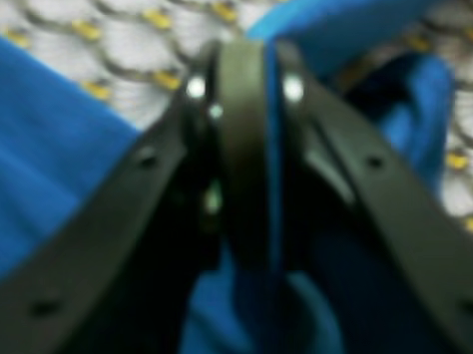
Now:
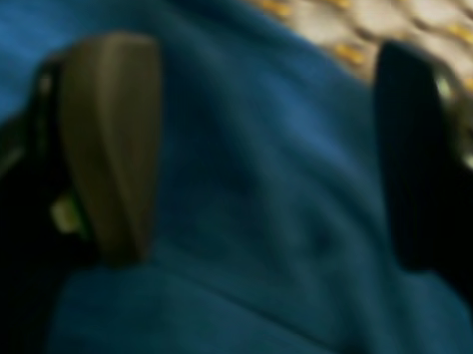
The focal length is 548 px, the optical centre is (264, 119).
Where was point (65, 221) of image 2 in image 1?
on the gripper
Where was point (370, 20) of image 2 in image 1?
hidden
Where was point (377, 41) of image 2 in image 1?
hidden
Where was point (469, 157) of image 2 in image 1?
on the gripper
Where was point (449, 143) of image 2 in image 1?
on the gripper
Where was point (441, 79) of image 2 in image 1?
on the gripper
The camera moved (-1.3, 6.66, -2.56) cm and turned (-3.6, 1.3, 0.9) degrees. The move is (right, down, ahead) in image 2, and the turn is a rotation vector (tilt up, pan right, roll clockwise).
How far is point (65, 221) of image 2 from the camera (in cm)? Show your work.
In image 1: it moves with the camera, so can't triangulate
Depth ≈ 8.9 cm
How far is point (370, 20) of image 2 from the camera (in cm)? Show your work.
In image 1: hidden, so can't triangulate
Depth ≈ 24.1 cm
